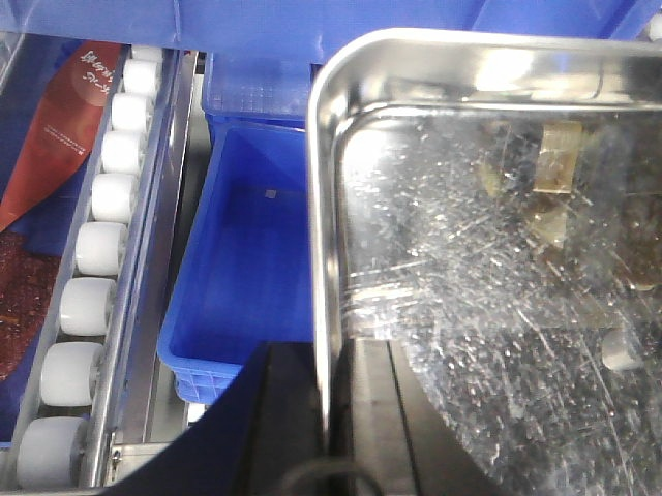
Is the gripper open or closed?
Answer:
Closed or nearly closed.
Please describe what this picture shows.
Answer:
The picture shows a shiny metal tray with a few items in it beside blue plastic bins and a row of white rollers, with a dark gripper at the bottom edge.
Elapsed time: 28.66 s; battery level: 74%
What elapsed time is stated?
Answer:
The stated elapsed time is 28.66 s.
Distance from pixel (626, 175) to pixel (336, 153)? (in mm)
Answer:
About 118 mm.
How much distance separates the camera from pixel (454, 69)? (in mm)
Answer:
About 189 mm.
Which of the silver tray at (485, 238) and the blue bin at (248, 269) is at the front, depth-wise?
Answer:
The silver tray.
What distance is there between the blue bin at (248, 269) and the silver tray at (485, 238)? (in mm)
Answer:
About 686 mm.
